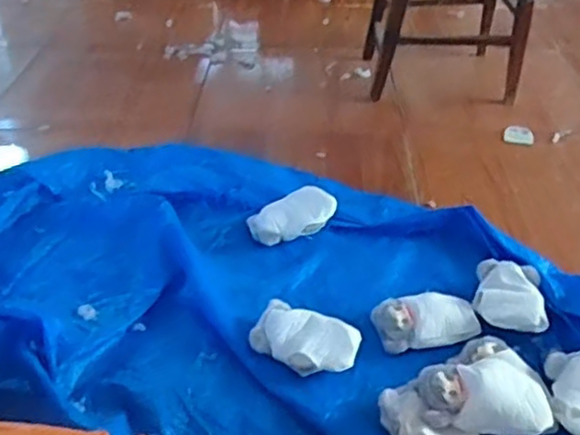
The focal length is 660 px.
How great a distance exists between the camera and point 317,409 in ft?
3.488

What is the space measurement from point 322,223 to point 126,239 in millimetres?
412

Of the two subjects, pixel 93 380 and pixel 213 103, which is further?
pixel 213 103

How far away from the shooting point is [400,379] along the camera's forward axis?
110.3 cm

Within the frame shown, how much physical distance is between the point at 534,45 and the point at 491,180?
0.858 meters

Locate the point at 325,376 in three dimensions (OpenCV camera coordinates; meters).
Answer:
(0.059, 0.267, 1.113)

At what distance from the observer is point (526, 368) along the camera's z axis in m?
1.083

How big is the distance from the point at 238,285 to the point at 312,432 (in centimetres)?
35.0

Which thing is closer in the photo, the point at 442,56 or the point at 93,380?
the point at 93,380

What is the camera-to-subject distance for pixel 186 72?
2.077 m

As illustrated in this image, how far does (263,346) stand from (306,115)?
914 millimetres

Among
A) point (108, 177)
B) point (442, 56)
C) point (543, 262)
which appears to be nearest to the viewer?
point (543, 262)

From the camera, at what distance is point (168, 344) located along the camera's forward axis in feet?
3.861

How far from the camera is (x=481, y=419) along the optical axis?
979mm

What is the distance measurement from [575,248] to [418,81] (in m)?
0.804

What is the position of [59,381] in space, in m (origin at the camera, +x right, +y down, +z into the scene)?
(-0.374, 0.266, 1.081)

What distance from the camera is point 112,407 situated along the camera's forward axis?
41.33 inches

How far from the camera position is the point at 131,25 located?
2344 millimetres

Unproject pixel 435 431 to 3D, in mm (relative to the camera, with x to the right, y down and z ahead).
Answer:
(213, 314, 973)

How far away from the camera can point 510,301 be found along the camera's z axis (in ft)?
3.917

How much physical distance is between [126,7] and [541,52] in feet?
4.774

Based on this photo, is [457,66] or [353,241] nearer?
[353,241]

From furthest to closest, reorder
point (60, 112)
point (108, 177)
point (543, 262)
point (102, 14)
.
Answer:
point (102, 14)
point (60, 112)
point (108, 177)
point (543, 262)
